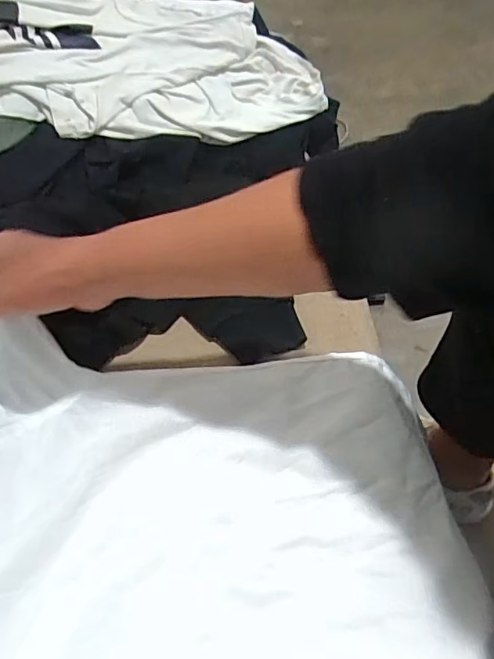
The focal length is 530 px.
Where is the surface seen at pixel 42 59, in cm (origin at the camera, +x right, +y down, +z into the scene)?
(-22.8, -30.4, 57.8)

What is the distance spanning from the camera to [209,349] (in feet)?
1.805

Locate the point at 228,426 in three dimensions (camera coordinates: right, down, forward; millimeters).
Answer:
(-17, 85, 483)

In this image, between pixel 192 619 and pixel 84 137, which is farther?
pixel 84 137

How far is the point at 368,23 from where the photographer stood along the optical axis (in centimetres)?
177.2

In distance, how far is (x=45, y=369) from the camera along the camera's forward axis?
46.7 cm

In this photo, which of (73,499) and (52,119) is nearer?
(73,499)

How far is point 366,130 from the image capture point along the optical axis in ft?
5.304

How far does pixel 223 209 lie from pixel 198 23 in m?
0.429

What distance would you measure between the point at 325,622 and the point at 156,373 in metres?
0.245

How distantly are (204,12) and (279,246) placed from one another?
479 millimetres

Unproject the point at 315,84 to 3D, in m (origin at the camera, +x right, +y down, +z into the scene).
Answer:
(0.088, -0.317, 0.665)

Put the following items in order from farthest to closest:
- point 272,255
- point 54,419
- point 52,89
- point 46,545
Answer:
point 52,89 → point 54,419 → point 46,545 → point 272,255

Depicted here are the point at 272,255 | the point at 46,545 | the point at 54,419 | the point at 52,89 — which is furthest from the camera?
the point at 52,89

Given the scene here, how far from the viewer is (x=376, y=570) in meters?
0.415

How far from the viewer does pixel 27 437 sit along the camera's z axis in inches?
18.23

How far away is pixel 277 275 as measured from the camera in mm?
386

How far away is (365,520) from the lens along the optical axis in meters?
0.436

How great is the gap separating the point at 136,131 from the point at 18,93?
0.427ft

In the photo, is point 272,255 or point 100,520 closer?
point 272,255

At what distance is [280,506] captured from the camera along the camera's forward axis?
44.1 cm

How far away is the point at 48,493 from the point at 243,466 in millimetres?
162

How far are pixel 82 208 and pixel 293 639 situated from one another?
39.8cm
